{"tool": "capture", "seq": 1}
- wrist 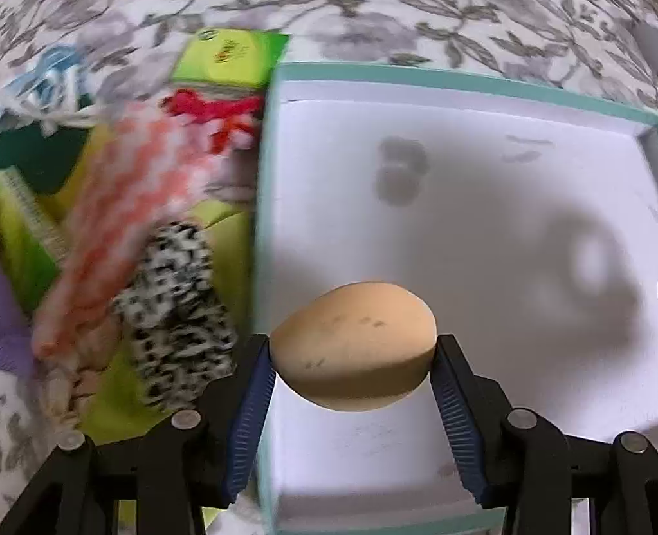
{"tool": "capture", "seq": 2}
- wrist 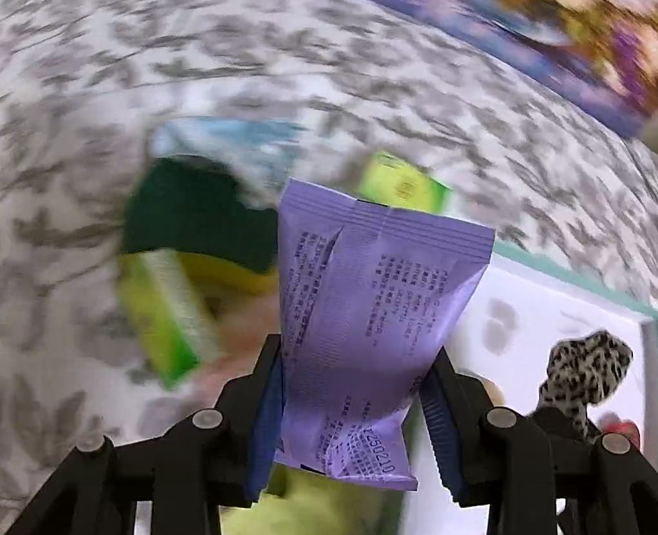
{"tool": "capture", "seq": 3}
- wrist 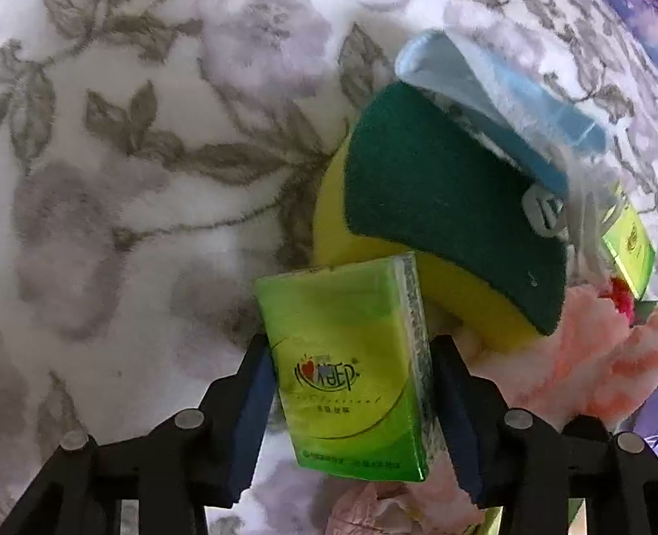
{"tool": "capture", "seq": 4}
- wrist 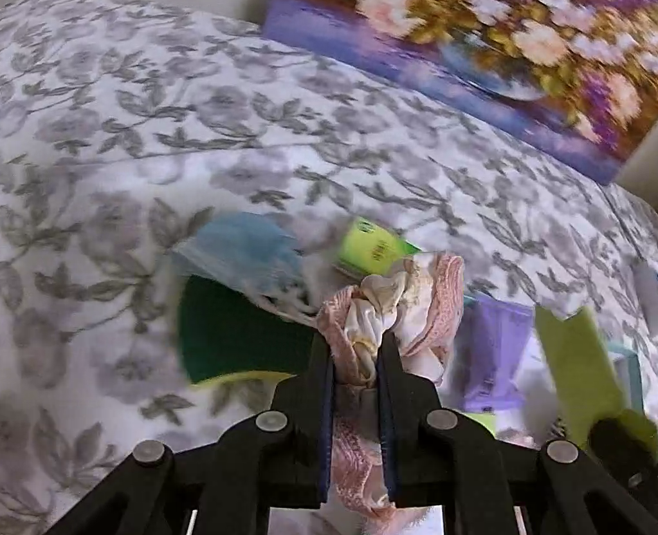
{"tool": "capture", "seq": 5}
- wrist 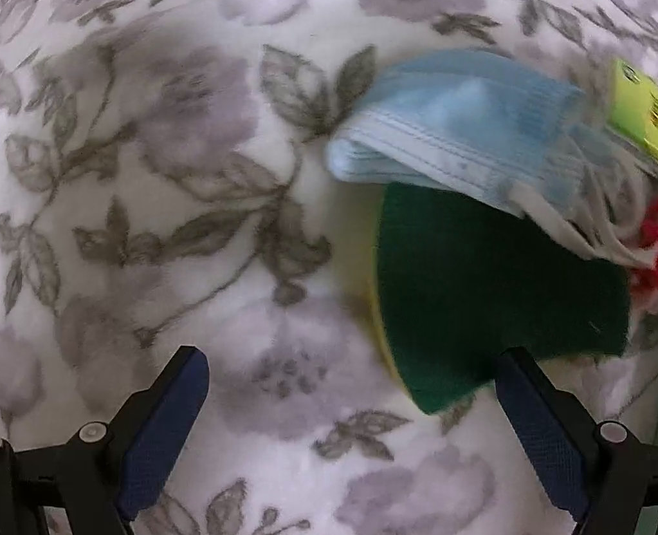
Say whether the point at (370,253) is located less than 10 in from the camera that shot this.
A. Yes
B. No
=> A. Yes
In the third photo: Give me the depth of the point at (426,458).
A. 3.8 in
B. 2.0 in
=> A. 3.8 in
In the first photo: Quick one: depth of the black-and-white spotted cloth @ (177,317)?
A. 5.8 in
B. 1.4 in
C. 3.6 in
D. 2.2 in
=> A. 5.8 in
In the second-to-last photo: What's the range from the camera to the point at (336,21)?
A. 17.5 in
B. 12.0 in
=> A. 17.5 in
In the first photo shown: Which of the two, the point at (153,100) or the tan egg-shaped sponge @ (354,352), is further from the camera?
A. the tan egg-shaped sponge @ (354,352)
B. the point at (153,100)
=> B. the point at (153,100)
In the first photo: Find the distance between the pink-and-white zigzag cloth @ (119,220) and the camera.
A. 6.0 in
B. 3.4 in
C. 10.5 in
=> A. 6.0 in
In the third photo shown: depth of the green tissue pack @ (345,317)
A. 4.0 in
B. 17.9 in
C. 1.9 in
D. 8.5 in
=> A. 4.0 in
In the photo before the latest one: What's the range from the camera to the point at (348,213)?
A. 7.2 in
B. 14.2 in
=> B. 14.2 in
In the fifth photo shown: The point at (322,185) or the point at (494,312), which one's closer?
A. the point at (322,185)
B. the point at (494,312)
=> B. the point at (494,312)
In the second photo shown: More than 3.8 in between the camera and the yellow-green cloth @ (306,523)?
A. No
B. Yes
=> B. Yes
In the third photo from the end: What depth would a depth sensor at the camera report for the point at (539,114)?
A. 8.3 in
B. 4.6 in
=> B. 4.6 in
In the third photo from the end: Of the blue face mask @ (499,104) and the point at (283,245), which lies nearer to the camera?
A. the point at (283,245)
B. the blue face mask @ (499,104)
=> B. the blue face mask @ (499,104)
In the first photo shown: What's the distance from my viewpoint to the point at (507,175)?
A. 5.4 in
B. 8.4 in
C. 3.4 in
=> B. 8.4 in
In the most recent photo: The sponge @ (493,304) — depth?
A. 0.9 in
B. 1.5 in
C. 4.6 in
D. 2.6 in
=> C. 4.6 in
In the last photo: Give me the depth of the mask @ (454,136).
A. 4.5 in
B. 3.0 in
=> A. 4.5 in
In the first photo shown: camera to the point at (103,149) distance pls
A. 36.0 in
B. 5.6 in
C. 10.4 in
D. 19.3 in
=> B. 5.6 in
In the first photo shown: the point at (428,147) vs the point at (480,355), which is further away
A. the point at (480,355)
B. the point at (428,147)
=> B. the point at (428,147)
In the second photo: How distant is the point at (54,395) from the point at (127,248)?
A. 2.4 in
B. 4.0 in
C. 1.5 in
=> B. 4.0 in
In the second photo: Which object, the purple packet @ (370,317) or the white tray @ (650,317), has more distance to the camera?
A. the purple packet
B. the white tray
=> B. the white tray
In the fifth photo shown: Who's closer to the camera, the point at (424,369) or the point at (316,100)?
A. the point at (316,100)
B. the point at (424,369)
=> B. the point at (424,369)
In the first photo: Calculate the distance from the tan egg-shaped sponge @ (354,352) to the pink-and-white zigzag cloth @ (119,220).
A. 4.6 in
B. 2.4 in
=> A. 4.6 in
